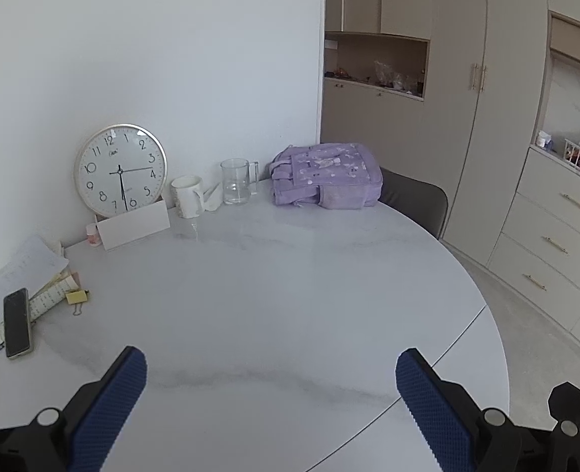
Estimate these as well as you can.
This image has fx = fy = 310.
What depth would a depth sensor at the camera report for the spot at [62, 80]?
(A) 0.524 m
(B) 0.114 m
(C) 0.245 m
(A) 0.524 m
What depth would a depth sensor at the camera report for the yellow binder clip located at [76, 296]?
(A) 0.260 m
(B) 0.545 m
(B) 0.545 m
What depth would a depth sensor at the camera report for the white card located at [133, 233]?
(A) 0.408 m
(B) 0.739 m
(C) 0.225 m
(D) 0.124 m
(B) 0.739 m
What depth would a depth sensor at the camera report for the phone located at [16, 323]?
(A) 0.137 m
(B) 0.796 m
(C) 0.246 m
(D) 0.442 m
(D) 0.442 m
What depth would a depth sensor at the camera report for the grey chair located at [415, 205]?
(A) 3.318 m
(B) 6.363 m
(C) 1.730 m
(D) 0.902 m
(D) 0.902 m
